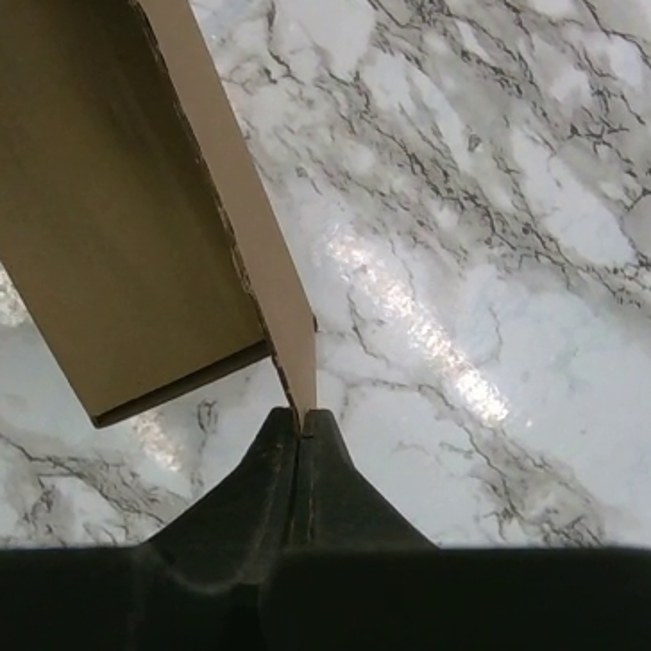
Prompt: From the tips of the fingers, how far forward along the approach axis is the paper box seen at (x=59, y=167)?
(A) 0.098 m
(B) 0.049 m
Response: B

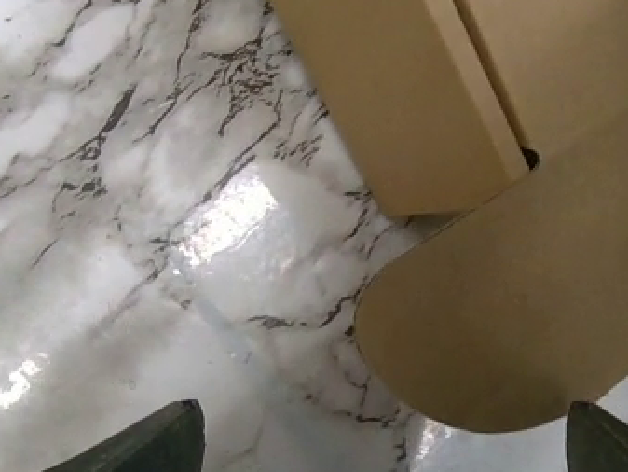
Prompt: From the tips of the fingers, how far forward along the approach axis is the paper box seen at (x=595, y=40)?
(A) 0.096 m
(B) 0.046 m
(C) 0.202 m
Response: B

